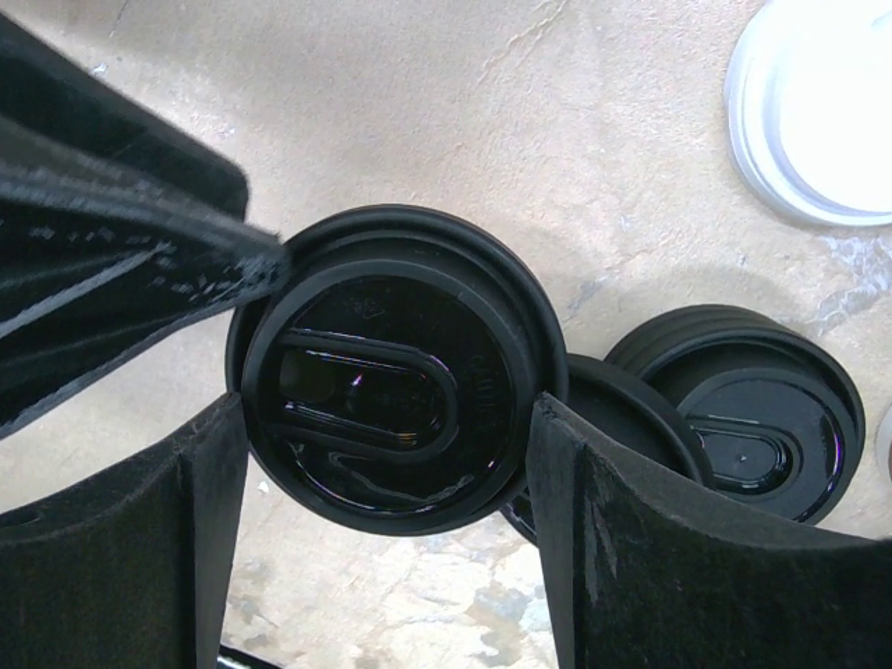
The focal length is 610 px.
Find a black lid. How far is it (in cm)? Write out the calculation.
Location: (397, 356)
Edges: (329, 517), (457, 219)
Apparent size = sqrt((457 - 329)^2 + (517 - 219)^2) = 324 px
True size: about 8.0 cm
Depth = focal length * true size / apparent size = 610 * 8.0 / 324 = 15.1 cm
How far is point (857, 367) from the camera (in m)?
0.231
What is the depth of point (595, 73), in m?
0.212
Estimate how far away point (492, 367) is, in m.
0.139
